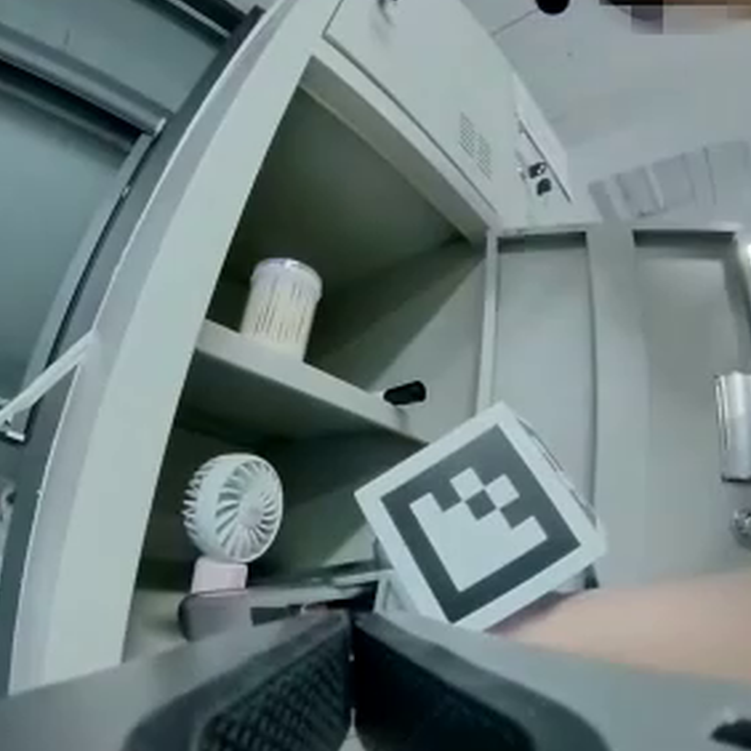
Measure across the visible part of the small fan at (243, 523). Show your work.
Real span: about 5.0 cm
Edges: (185, 523), (278, 523)
Span in the image = 278 - 185 = 93 px
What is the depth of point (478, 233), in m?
0.393
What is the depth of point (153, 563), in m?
0.501
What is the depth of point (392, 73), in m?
0.295
